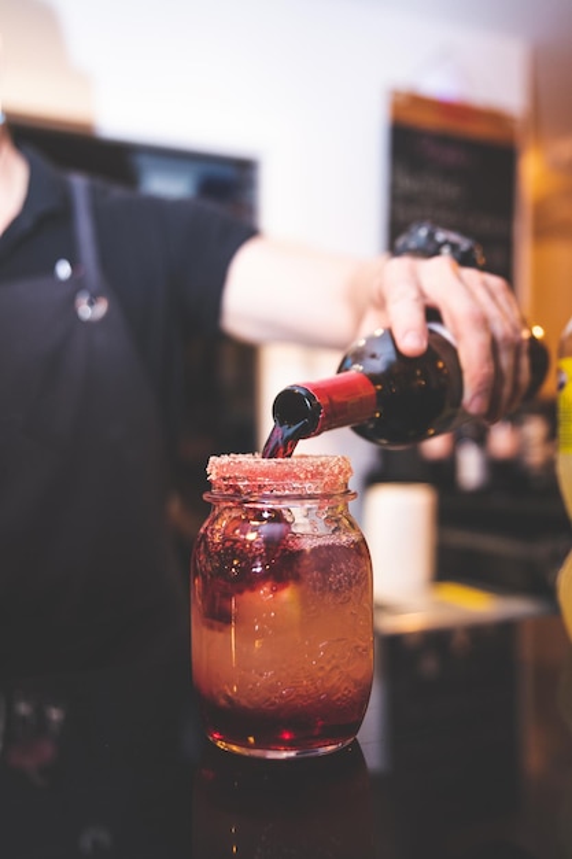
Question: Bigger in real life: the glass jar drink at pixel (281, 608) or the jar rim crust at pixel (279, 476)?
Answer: the glass jar drink

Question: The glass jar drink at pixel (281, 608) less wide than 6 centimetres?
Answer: no

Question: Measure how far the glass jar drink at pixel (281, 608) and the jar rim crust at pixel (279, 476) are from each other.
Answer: 6.2 centimetres

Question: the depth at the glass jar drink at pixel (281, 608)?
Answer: 61.8 centimetres

